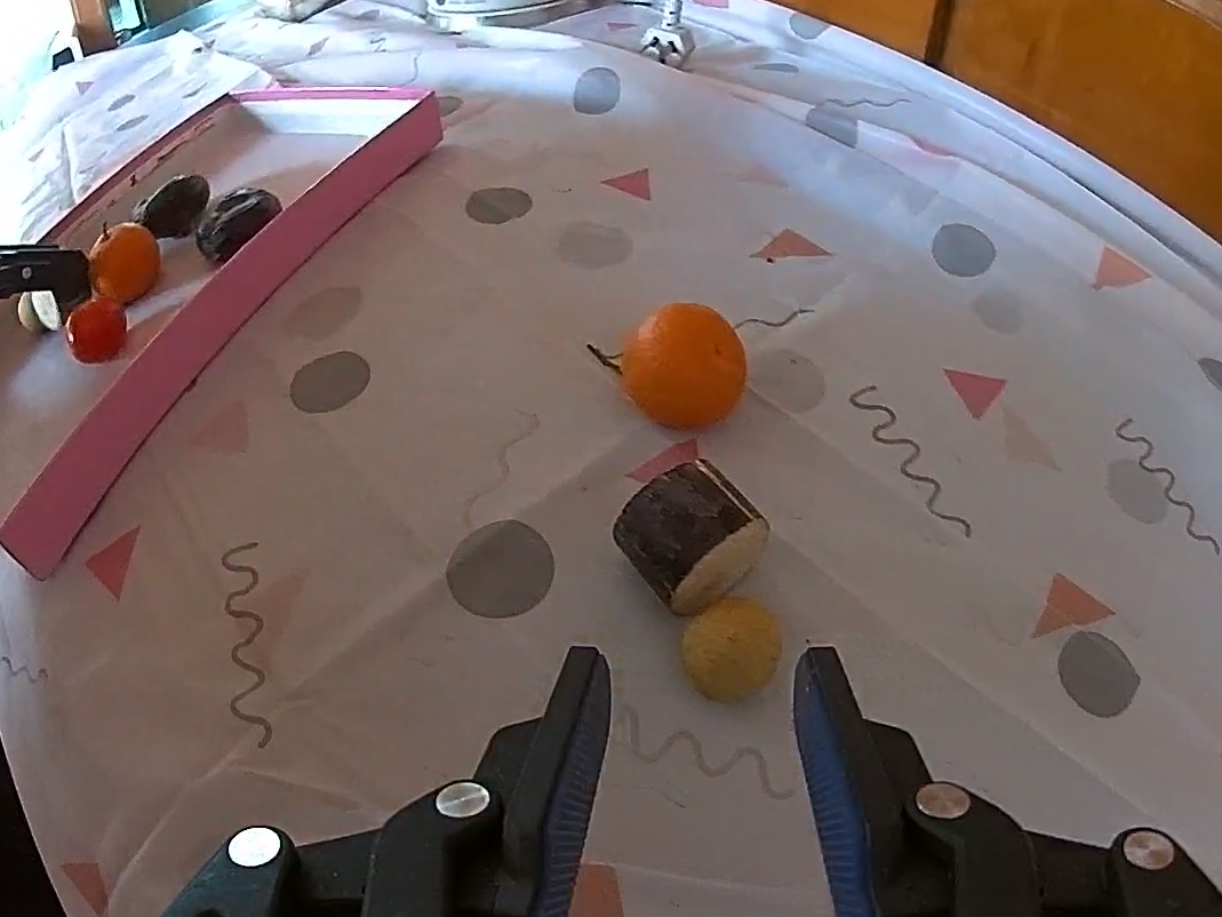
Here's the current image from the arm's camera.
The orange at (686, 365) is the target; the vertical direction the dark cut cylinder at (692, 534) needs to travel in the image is up.
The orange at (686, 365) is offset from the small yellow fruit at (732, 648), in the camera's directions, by 1 cm to the left, 8 cm up and 4 cm forward.
